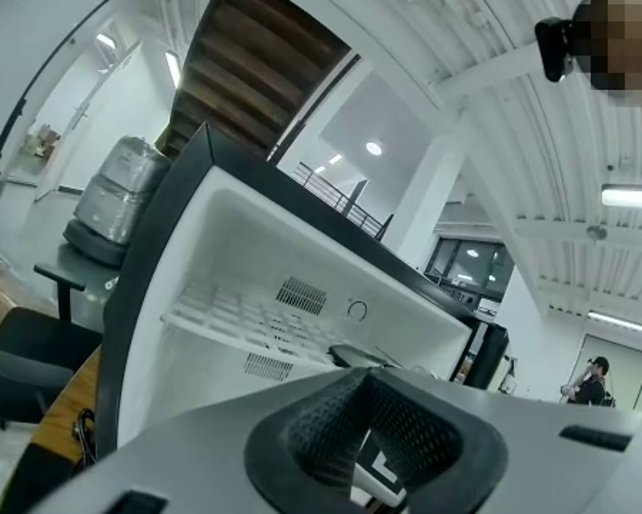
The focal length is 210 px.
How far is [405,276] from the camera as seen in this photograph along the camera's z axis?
19.8cm

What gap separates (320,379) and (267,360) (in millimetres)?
324

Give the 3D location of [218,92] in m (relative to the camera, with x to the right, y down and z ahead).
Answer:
(-1.115, -1.684, 1.911)

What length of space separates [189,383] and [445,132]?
209.7 cm

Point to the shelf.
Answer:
[244, 319]

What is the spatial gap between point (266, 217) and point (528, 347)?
20.773ft

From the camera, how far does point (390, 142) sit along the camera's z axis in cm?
232.3

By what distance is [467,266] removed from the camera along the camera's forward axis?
4.690m

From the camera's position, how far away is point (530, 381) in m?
3.092

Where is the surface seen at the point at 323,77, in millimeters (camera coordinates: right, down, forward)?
(-48, -1600, 1649)

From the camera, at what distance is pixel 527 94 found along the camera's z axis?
2.904 ft

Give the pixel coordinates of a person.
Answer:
(592, 377)

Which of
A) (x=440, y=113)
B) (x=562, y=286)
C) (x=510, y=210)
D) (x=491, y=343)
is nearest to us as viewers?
(x=491, y=343)

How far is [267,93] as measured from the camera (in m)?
1.889

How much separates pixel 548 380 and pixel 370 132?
6.280 meters

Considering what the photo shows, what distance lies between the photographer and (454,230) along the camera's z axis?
4.538 metres

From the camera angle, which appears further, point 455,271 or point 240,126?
point 455,271

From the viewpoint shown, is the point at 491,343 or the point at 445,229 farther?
the point at 445,229

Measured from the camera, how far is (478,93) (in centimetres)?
117.3
